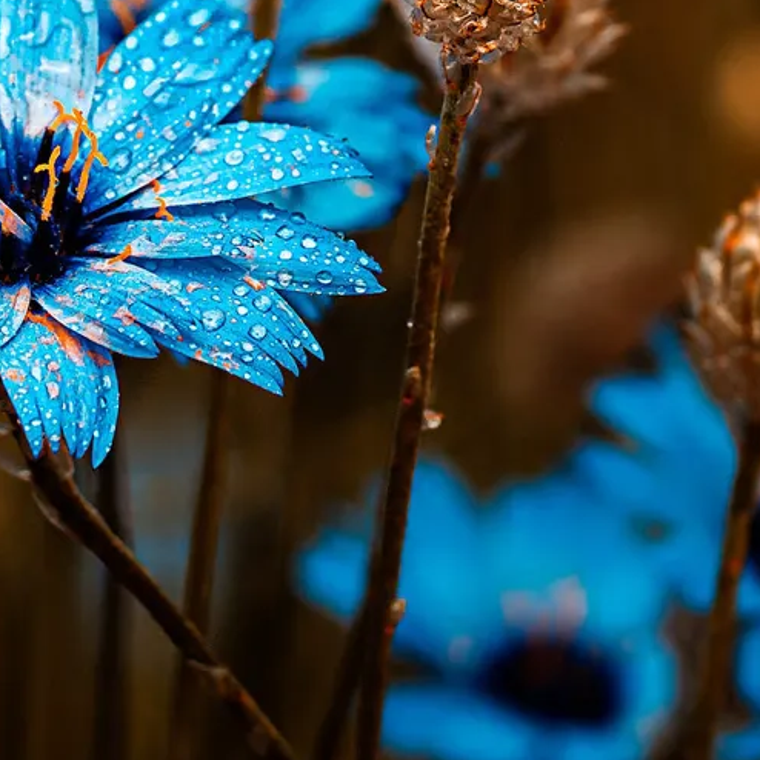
Operator: Give me the depth of the blue cornflower at (19, 194).
Options: 234mm | 164mm | 335mm | 479mm
Robot: 164mm
Operator: Find the distance between the blue petal with water beads at (248, 165) and the camera.
Options: 223mm | 321mm | 155mm | 108mm
Robot: 155mm
